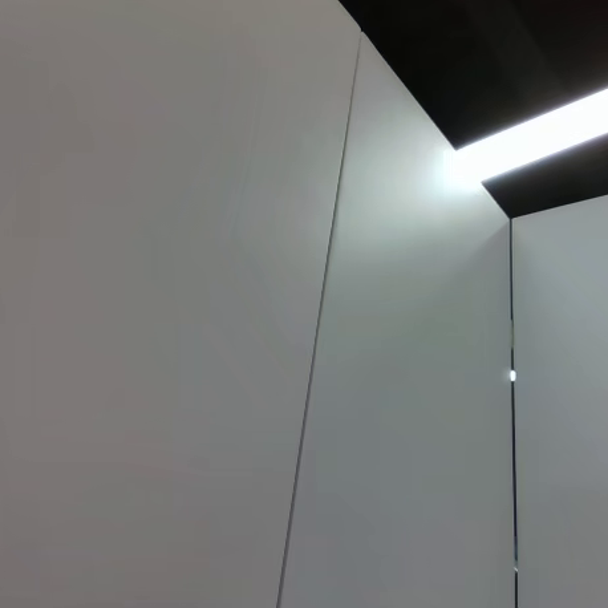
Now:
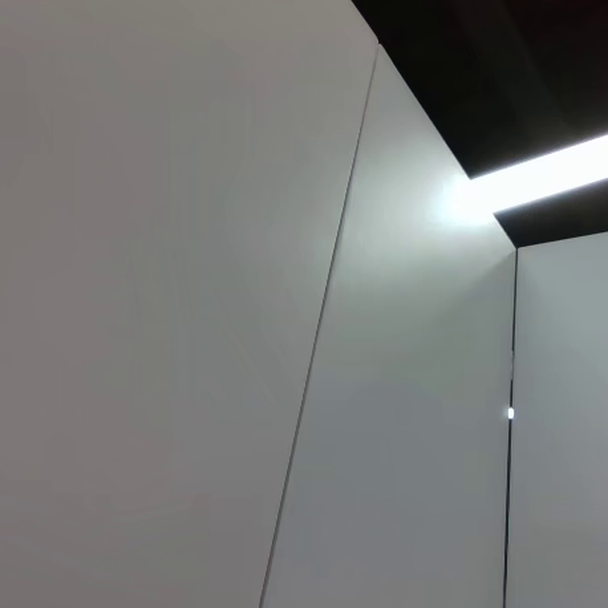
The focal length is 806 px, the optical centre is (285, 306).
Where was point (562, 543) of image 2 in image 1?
[567, 504]
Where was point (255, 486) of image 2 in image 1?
[266, 472]
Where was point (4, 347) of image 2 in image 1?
[21, 362]
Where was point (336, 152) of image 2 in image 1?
[325, 142]
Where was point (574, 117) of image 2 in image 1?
[567, 75]
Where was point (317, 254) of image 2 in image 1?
[313, 244]
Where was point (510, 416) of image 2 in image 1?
[512, 378]
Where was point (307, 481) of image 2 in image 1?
[315, 463]
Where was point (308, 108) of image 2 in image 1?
[295, 102]
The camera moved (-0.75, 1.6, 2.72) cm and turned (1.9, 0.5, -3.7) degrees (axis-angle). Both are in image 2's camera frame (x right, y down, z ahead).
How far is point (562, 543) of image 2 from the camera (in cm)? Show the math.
Same point in image 1: (567, 504)
Lens distortion: small
Corrected for the turn = (567, 504) rotated by (-1.9, -0.5, 3.7) degrees = (547, 550)
Shift in x = 547 − 562 = -15 px
Pixels from centre = 547 − 285 = 262 px
Depth = (focal length × move right − pixels from centre × move ahead) / shift = (806 × (-0.75) − 262 × 2.72) / (-15) = (-604.5 − 712.64) / (-15) = -1317.14 / (-15) = 87.8 cm
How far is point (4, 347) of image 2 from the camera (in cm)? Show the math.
Same point in image 1: (21, 362)
Lens distortion: small
Corrected for the turn = (21, 362) rotated by (-1.9, -0.5, 3.7) degrees = (9, 372)
Shift in y = 372 − 347 = 25 px
Pixels from centre = 372 − 306 = 66 px
Depth = (focal length × move down − pixels from centre × move ahead) / shift = (806 × 1.6 − 66 × 2.72) / 25 = (1289.6 − 179.52) / 25 = 1110.08 / 25 = 44.4 cm
